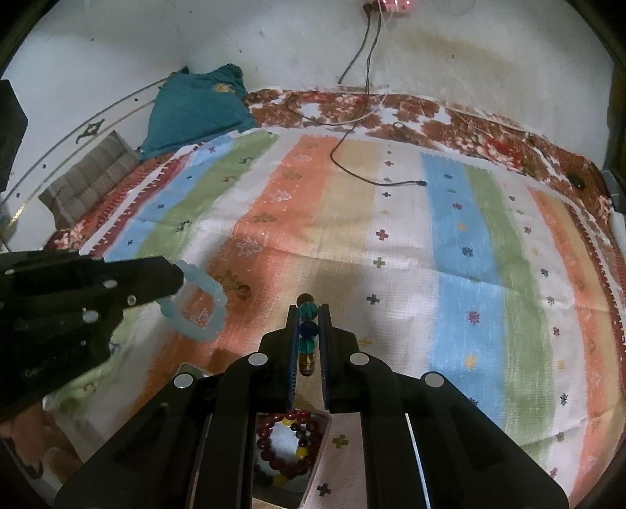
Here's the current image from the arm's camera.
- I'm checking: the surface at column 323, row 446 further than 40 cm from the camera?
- no
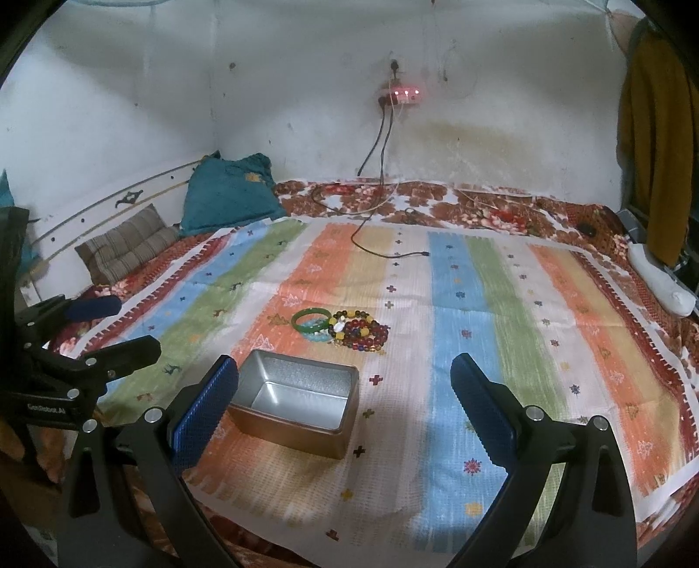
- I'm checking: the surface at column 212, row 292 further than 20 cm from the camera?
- yes
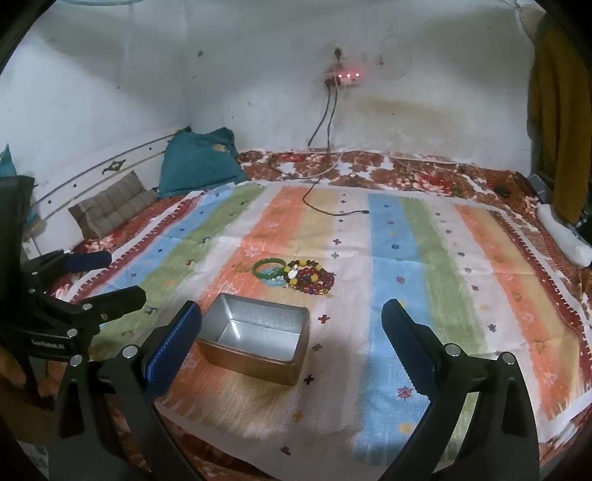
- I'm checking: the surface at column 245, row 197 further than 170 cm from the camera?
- no
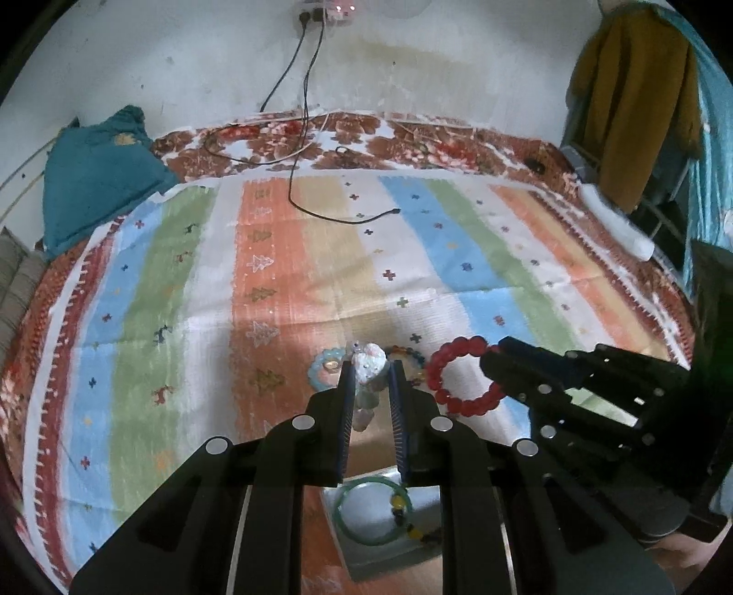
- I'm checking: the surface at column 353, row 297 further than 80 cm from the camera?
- no
